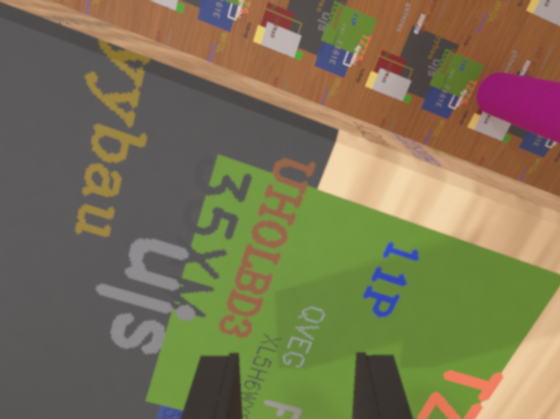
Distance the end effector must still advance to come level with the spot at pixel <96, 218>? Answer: 1.3 cm
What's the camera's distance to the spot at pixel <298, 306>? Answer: 9.4 cm
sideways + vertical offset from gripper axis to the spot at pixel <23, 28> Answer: 4.2 cm left, 6.3 cm up
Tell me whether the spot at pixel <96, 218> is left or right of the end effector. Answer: left
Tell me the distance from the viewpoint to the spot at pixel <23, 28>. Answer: 7.1 cm
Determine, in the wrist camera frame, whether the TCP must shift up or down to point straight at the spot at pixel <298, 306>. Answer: up
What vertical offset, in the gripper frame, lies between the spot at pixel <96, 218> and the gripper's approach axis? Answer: 3.1 cm up
